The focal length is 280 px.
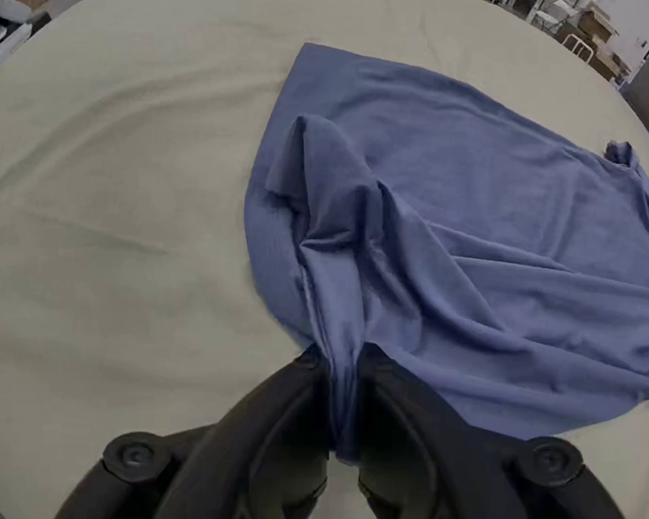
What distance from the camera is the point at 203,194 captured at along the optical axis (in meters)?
0.168

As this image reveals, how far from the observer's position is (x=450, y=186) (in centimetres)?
19.4

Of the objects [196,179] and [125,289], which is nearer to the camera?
[125,289]

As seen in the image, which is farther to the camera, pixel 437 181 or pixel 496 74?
pixel 496 74

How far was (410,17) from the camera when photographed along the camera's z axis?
0.336m

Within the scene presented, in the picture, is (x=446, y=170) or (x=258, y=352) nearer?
(x=258, y=352)

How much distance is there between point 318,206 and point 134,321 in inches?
4.91

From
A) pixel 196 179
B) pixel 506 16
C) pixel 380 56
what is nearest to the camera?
pixel 196 179

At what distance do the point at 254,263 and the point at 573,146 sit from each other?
15.22 inches

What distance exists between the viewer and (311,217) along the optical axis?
0.157 metres

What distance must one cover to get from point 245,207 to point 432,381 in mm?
150

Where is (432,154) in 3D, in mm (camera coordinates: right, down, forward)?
(86, -83, 201)

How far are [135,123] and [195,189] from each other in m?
0.101

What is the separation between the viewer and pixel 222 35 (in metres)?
0.245

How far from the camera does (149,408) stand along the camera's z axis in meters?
0.122

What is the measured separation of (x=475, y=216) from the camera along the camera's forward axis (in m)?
0.187

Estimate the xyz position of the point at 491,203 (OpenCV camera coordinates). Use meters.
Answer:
(0.133, -0.042, 0.194)

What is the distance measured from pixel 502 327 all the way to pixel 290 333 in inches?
5.21

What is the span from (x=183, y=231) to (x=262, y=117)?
110 mm

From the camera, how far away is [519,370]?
0.498 feet

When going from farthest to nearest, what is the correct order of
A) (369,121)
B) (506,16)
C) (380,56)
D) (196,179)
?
(506,16)
(380,56)
(369,121)
(196,179)

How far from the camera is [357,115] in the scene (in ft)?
0.665

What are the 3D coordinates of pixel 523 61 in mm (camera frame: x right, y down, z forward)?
(390, -381, 359)
